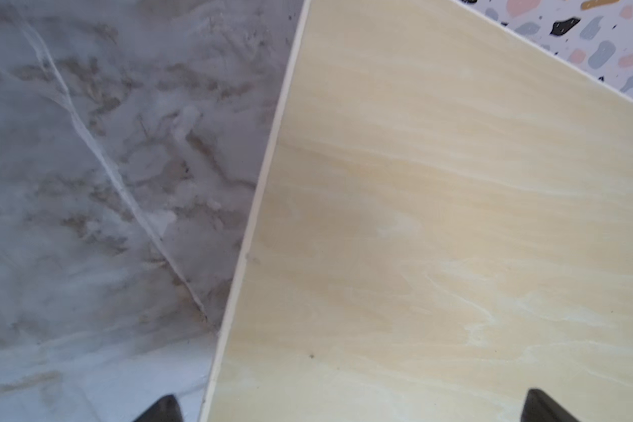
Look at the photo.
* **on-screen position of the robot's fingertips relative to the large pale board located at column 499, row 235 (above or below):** below
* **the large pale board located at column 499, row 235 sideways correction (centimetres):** 8 to the right
